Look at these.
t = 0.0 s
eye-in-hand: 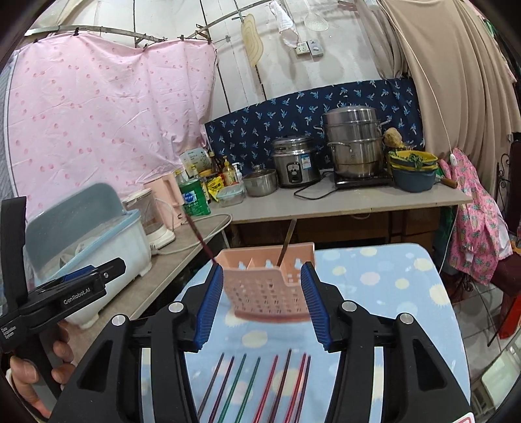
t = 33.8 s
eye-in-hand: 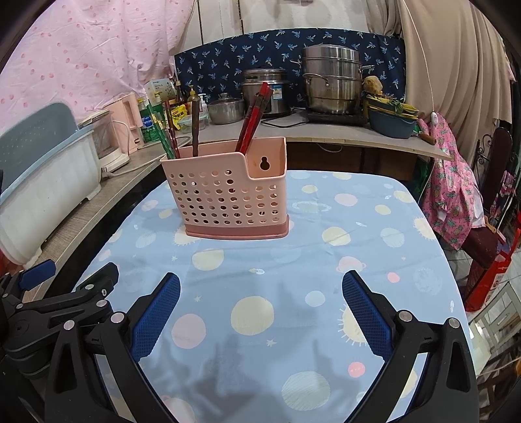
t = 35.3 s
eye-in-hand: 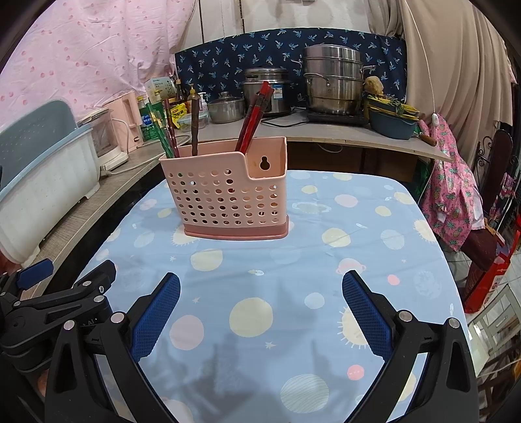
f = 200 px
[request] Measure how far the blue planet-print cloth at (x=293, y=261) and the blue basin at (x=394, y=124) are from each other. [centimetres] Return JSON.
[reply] {"result_cm": 70.5}
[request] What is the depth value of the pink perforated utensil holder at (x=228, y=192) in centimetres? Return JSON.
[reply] {"result_cm": 27.7}
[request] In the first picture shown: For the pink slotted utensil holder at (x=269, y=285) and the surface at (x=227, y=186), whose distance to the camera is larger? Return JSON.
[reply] {"result": "surface at (x=227, y=186)"}
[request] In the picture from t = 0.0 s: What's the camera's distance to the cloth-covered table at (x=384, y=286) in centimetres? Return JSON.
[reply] {"result_cm": 36.2}
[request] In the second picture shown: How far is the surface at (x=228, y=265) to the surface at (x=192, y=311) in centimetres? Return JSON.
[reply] {"result_cm": 8.7}
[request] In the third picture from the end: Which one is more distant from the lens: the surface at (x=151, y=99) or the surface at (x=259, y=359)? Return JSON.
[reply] {"result": "surface at (x=151, y=99)"}
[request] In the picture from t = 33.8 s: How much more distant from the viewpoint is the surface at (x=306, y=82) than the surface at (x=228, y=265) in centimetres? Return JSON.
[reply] {"result_cm": 44.1}
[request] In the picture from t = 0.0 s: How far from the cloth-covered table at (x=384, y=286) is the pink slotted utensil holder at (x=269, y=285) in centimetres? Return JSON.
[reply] {"result_cm": 25.7}
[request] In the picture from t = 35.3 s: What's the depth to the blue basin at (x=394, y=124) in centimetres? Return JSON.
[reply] {"result_cm": 59.4}
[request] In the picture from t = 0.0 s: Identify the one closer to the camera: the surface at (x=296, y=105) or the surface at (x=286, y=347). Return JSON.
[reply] {"result": "surface at (x=286, y=347)"}
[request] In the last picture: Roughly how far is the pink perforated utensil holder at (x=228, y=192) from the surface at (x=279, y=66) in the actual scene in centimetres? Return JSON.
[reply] {"result_cm": 106.8}
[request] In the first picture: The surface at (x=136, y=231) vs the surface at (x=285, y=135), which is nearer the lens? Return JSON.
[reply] {"result": "surface at (x=136, y=231)"}
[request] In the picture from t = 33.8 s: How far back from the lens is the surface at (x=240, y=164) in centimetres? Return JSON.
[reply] {"result_cm": 25.1}
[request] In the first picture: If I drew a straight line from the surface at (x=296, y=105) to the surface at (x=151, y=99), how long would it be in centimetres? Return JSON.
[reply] {"result_cm": 85.5}
